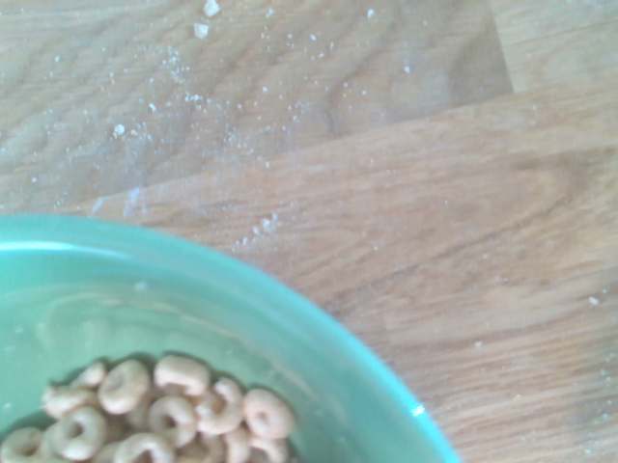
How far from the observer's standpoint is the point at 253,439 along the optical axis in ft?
0.516

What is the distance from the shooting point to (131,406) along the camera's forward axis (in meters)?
0.156

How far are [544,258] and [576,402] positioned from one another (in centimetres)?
3.9

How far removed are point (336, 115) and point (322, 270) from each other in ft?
0.145

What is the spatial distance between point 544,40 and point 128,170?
0.122 m

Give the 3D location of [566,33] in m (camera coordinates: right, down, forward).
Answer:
(0.071, -0.054, 0.165)

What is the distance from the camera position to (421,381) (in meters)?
0.160

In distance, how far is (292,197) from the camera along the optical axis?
0.165 m

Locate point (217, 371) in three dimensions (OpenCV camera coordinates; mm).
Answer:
(-25, 40, 161)

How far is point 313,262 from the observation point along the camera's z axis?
0.163 meters

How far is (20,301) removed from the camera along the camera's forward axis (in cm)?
15.9

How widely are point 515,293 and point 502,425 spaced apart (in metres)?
0.036

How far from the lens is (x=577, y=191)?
16.2 centimetres

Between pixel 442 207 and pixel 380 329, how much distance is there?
0.124ft

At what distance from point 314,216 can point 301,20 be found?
0.056 m

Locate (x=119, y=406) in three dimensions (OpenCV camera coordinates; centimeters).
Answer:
(-5.0, 4.8, 15.5)

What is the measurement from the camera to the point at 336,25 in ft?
0.548

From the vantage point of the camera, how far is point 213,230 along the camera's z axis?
165mm
